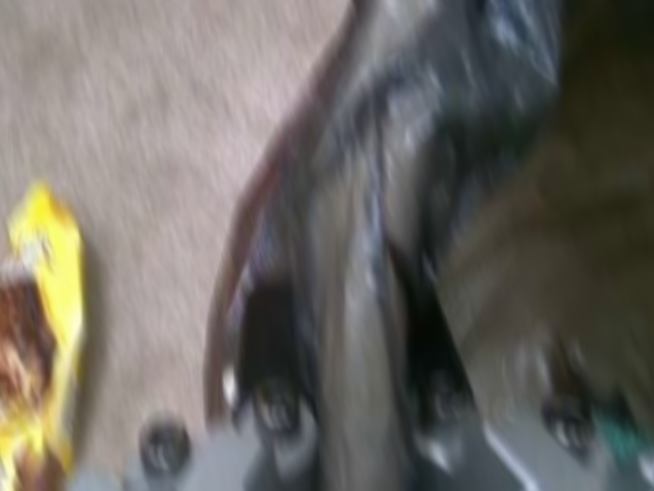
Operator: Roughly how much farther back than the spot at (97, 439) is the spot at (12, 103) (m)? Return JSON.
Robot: {"answer_m": 0.101}
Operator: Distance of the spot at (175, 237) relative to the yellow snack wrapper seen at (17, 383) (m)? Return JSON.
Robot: {"answer_m": 0.145}
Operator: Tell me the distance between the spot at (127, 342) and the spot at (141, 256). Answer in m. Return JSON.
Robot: {"answer_m": 0.053}
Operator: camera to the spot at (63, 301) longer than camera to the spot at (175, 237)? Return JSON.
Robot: {"answer": false}
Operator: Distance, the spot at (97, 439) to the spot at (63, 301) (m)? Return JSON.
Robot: {"answer_m": 0.069}
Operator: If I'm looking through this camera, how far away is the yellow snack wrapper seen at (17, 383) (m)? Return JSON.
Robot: {"answer_m": 0.312}
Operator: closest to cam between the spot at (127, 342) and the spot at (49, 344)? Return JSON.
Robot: {"answer": "spot at (49, 344)"}
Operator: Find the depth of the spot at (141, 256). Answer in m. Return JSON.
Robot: {"answer_m": 0.416}
